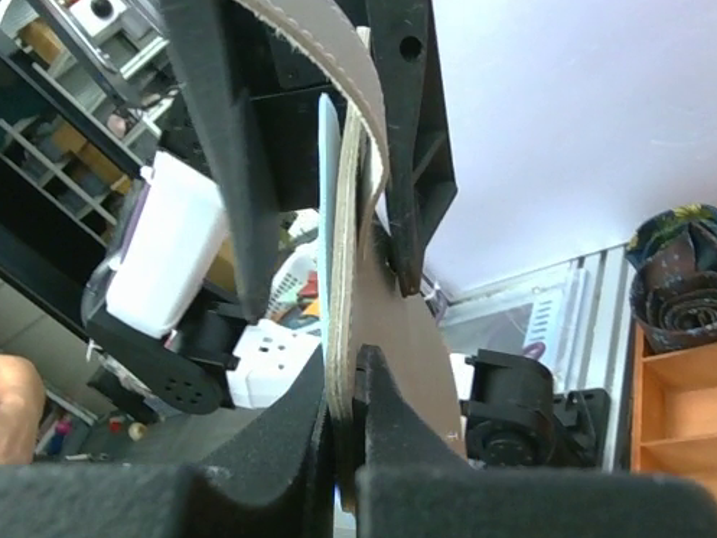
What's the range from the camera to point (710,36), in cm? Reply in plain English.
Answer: In this image, the depth of point (710,36) is roughly 53cm.
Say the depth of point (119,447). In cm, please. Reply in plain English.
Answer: In camera coordinates, point (119,447) has a depth of 390cm.
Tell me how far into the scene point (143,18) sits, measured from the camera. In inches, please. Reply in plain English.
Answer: Looking through the camera, point (143,18) is about 29in away.
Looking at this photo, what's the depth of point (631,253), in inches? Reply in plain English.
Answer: From where the picture was taken, point (631,253) is about 24in away.
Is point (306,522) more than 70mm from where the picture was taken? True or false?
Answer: False.
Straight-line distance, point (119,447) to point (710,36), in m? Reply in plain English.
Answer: distance from point (119,447) to point (710,36) is roughly 4.05m
